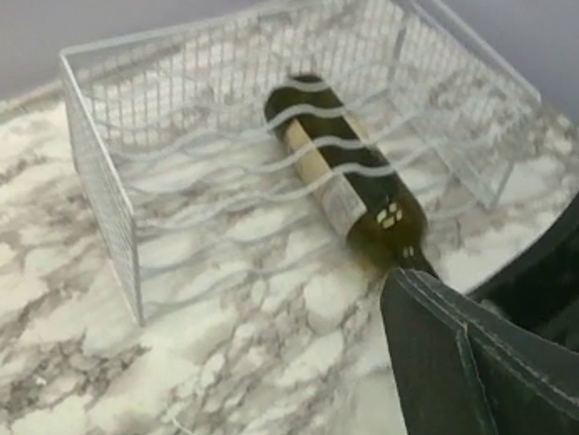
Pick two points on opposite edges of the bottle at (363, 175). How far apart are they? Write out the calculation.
Physical span ~ 7.2 cm
Edges: (322, 207), (386, 159)
Span in the image = sqrt((386 - 322)**2 + (207 - 159)**2) = 80 px
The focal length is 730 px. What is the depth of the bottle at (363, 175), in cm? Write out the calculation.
Depth = focal length * physical span / span in the image = 730 * 7.2 / 80 = 65.7 cm
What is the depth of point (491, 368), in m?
0.096
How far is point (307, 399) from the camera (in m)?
0.579
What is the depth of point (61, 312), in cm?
62.7
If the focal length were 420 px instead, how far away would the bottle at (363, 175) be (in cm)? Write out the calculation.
Depth = focal length * physical span / span in the image = 420 * 7.2 / 80 = 37.8 cm
